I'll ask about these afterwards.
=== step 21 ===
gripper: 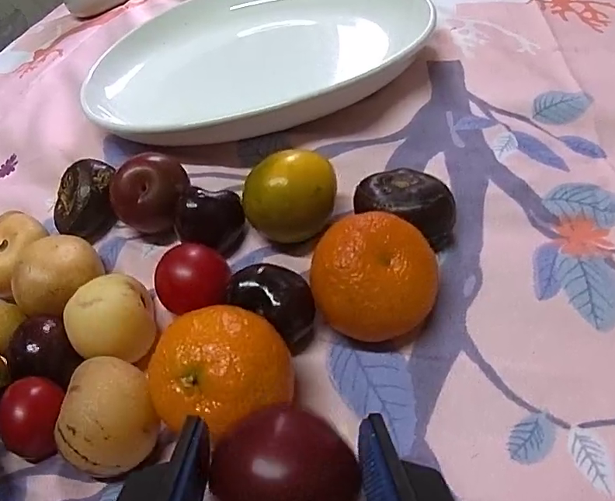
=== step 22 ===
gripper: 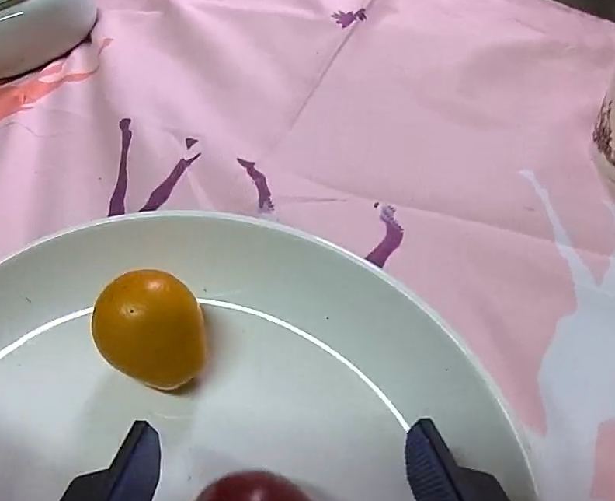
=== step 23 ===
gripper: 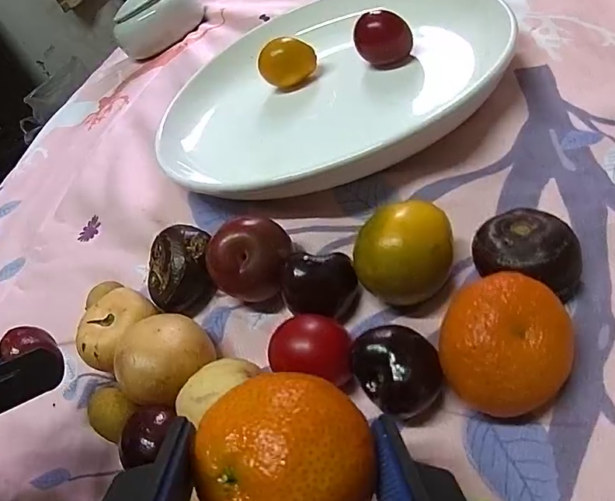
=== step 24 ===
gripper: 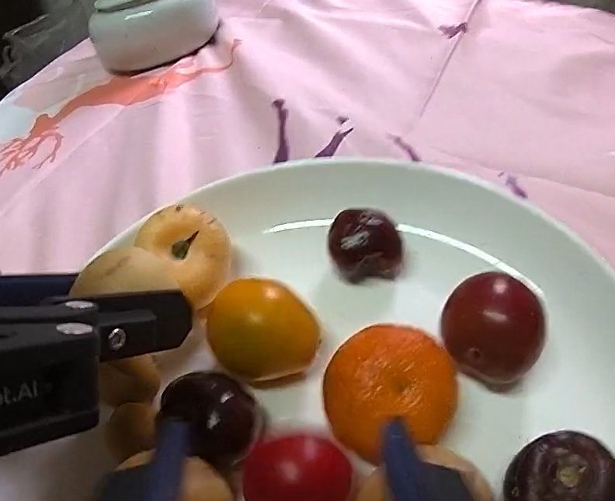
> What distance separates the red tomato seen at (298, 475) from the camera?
12.4 cm.
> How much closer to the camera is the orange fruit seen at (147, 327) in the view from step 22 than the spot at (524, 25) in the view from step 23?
14.5 cm.
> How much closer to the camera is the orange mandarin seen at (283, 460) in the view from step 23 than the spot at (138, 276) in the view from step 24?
7.4 cm.
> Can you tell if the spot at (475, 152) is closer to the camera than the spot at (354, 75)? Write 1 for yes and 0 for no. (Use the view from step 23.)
1
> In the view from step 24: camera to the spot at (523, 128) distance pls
29.5 cm.
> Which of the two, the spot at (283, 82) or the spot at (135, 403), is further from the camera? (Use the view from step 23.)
The spot at (283, 82).
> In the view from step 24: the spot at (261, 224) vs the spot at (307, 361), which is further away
The spot at (261, 224).
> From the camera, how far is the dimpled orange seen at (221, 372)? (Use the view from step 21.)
13.1 cm.
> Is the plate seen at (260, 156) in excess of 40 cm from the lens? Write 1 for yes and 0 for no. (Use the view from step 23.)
0
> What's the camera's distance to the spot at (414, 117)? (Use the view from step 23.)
26.2 cm.
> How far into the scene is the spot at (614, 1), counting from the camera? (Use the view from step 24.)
73.3 cm.
